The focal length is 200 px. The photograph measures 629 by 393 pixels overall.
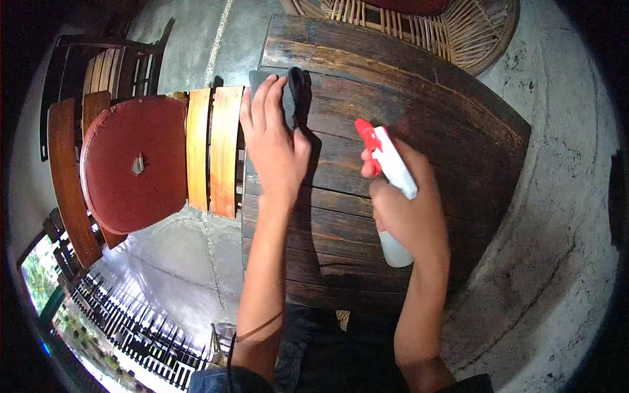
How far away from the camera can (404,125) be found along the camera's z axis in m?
0.28

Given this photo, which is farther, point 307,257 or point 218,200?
point 218,200

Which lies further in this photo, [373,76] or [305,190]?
[305,190]

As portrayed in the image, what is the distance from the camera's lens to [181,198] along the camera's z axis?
0.60 m

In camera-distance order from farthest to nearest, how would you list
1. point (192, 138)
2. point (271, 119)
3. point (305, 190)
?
point (192, 138)
point (305, 190)
point (271, 119)

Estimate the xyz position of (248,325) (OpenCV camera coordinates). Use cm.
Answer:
(-9.9, 18.0, 23.5)

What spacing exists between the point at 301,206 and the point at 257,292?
0.521ft

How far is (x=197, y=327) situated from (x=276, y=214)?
8.938ft

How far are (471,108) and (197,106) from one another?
72.8cm

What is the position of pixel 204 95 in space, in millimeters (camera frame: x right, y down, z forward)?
(-358, -329, 499)

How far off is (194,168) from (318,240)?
527 mm

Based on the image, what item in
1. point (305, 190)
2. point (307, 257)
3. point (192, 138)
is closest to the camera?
point (305, 190)

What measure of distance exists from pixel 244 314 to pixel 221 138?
514 millimetres

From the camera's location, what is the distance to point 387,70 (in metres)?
0.24

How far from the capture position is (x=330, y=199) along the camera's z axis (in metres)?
0.33

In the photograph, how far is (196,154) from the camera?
581 mm

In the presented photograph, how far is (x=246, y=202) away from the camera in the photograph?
339 mm

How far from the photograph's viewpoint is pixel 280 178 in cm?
26.0

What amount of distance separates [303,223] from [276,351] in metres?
0.28

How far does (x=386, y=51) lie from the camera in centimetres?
22.7

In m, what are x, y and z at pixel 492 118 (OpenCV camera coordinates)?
(0.339, -0.157, 0.253)

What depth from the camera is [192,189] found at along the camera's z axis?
0.63 m
